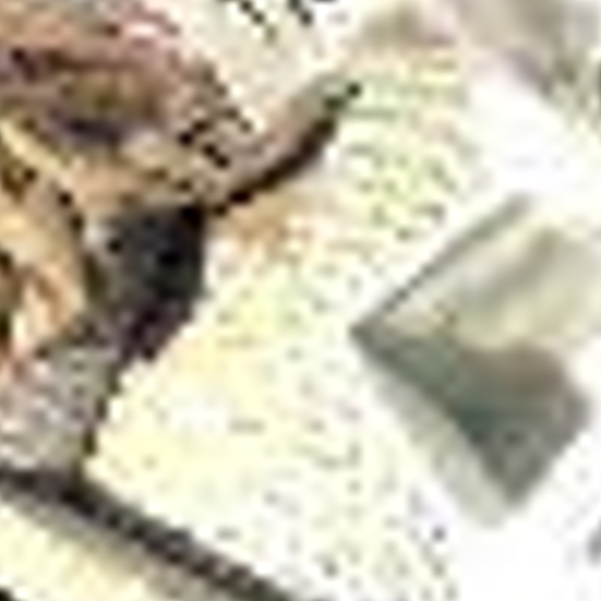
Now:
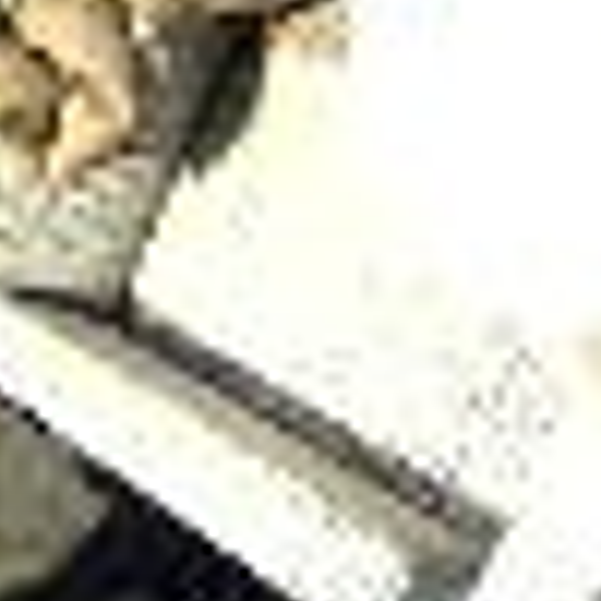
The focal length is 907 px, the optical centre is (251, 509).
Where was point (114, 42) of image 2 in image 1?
[67, 241]
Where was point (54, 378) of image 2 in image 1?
[15, 553]
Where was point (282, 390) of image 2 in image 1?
[230, 559]
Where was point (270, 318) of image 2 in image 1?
[216, 493]
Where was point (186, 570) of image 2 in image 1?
out of view
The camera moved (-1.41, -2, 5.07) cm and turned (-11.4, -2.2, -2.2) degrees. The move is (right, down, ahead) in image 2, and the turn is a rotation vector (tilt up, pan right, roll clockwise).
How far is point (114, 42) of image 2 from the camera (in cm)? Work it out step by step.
Same point in image 1: (67, 241)
Lens distortion: too large to triangulate
Depth by eye ≈ 74.5 cm
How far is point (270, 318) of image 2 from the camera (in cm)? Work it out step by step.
Same point in image 1: (216, 493)
Lens distortion: small
Corrected for the turn = (216, 493) rotated by (11.4, 2.2, 2.2) degrees = (255, 309)
Disparity in x = 255 − 270 = -15 px
Pixels from centre = 255 − 251 = 4 px
Depth = (focal length × move right − pixels from centre × move ahead) ÷ disparity = (907 × (-1.41) − 4 × 5.07) ÷ (-15) = (-1278.87 − 20.28) ÷ (-15) = -1299.15 ÷ (-15) = 86.6 cm
